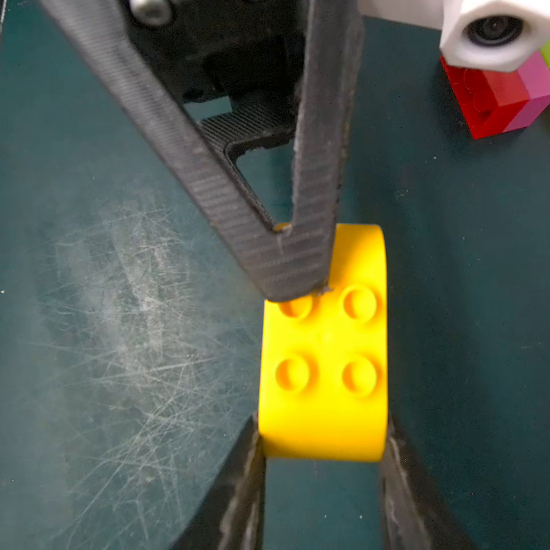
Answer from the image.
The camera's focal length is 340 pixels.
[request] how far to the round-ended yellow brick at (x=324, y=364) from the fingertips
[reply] about 0.023 metres
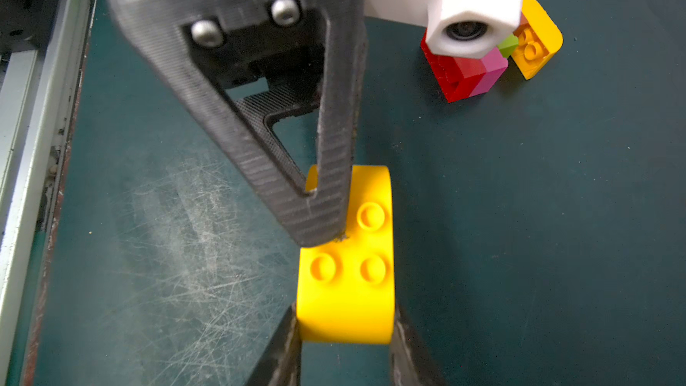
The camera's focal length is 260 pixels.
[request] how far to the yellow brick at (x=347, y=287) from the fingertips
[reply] about 0.018 metres
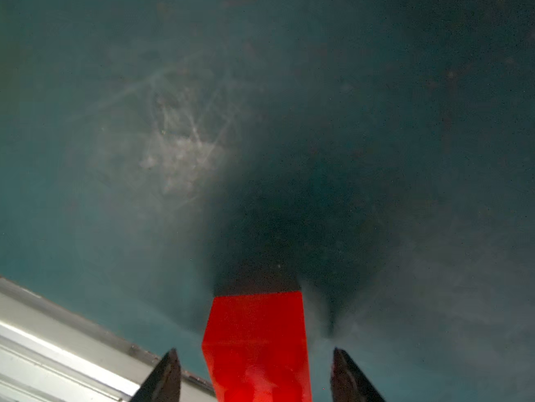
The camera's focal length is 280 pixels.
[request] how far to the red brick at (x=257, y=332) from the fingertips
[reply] about 0.021 metres
